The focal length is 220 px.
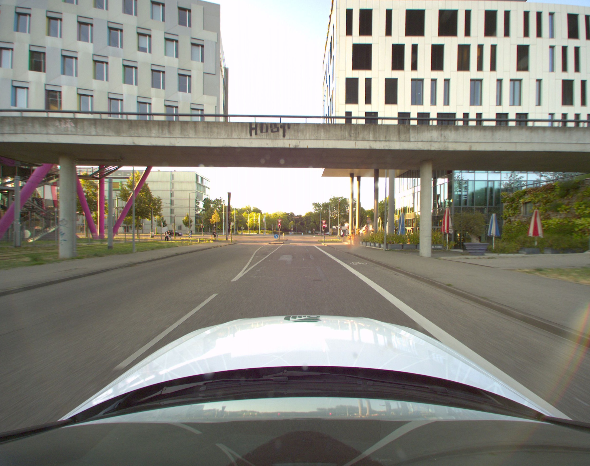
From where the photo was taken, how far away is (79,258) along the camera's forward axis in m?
12.4

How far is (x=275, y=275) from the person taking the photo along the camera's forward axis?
26.1 ft

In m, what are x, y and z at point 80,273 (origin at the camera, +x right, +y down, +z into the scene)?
(-8.55, 1.60, 8.62)

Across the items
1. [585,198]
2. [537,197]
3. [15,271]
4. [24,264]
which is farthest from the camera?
[537,197]

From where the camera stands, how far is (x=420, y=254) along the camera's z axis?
42.5ft

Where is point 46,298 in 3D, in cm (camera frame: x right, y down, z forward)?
(-630, 165, 550)

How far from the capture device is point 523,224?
20.7 metres

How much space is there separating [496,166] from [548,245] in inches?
250

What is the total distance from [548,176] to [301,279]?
30815 millimetres

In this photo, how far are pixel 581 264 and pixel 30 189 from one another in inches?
1612

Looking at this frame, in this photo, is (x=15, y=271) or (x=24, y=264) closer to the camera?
(x=15, y=271)

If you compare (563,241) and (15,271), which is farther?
(563,241)

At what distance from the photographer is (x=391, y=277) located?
7260 millimetres

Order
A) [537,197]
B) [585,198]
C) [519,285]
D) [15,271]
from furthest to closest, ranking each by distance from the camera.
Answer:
[537,197] > [585,198] > [15,271] > [519,285]

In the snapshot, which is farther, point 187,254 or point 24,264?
point 187,254

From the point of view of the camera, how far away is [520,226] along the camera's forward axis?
68.6ft

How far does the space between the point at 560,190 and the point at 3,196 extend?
59.4 metres

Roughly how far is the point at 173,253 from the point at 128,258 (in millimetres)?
3499

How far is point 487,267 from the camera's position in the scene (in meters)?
8.14

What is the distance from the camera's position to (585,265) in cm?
803

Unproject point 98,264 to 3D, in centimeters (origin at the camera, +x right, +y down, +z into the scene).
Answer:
(-998, 160, 1100)

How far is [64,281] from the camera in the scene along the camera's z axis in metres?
7.58

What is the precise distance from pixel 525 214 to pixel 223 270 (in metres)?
27.3
